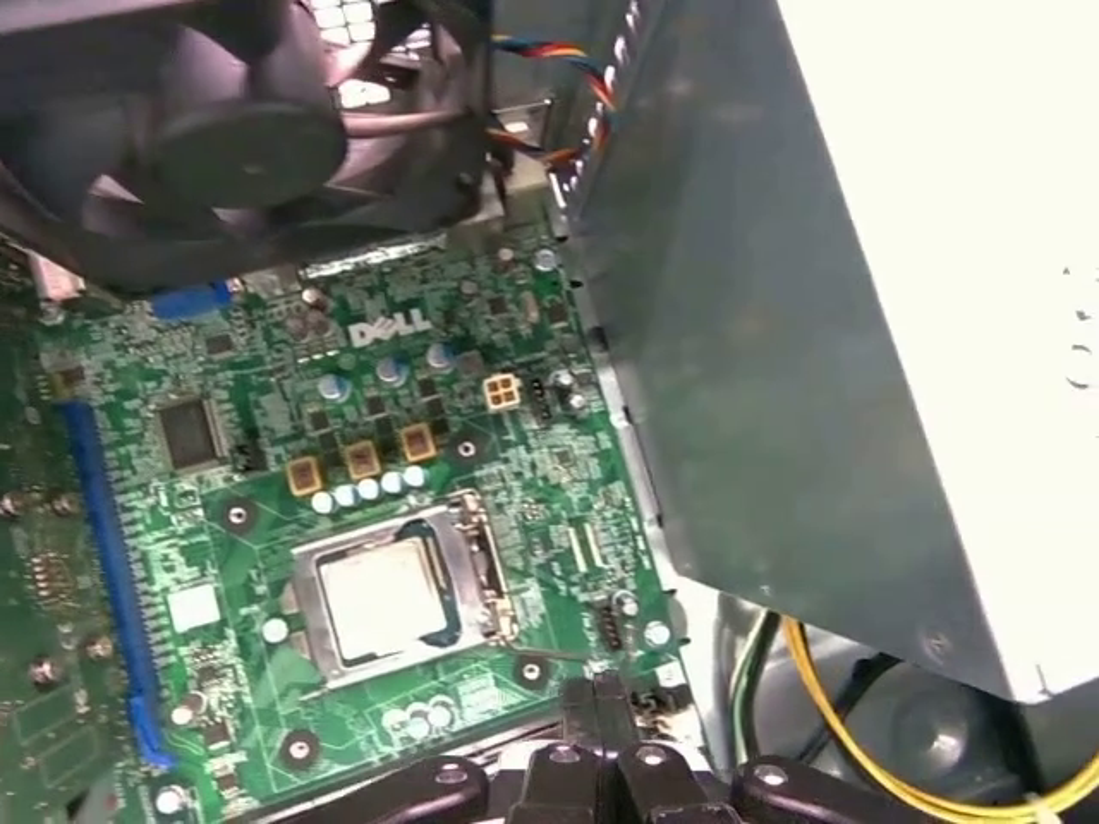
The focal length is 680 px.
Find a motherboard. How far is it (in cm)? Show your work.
Location: (356, 502)
Endpoints: (74, 579), (627, 477)
Size in the image = sqrt((627 - 74)^2 + (579 - 477)^2) = 562 px
True size: about 16.7 cm
Distance = focal length * true size / size in the image = 680 * 16.7 / 562 = 20.2 cm
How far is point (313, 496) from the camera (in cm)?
21.7
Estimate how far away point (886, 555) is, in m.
0.111
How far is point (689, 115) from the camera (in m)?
0.135
